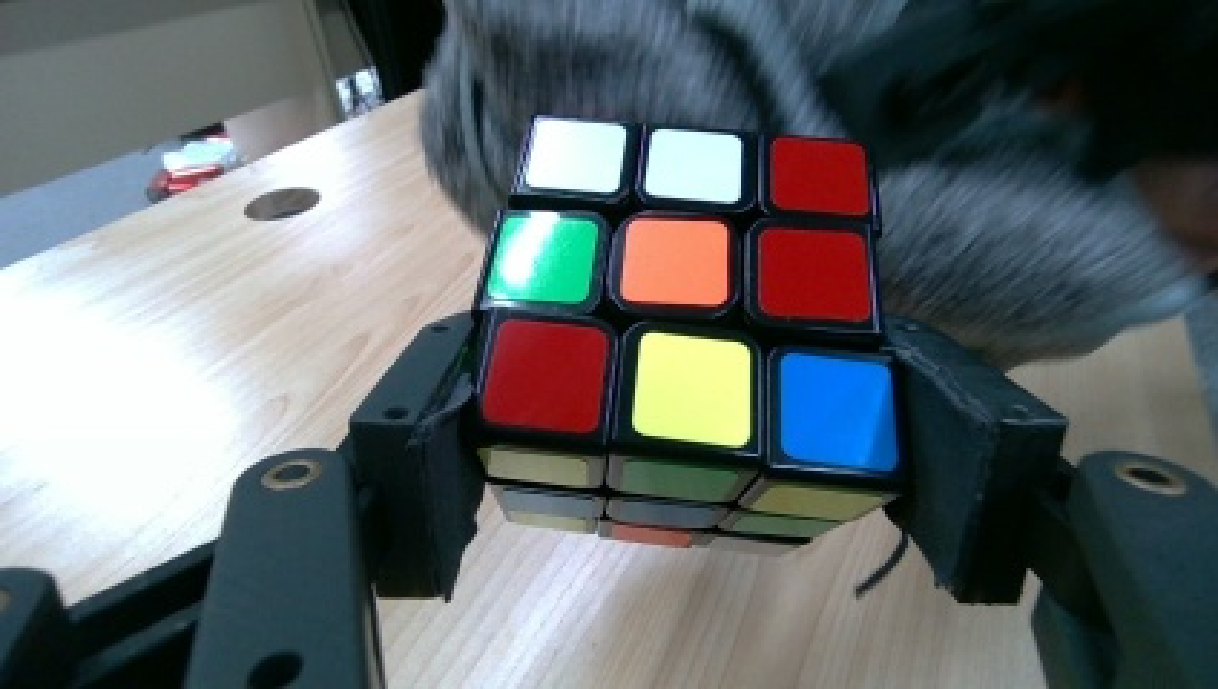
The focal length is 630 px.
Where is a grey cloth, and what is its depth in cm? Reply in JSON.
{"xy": [1029, 262], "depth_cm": 12.6}
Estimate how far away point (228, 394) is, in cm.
27.7
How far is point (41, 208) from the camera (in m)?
1.718
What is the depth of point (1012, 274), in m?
0.127
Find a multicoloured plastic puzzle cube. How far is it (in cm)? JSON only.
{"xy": [687, 406], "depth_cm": 8.0}
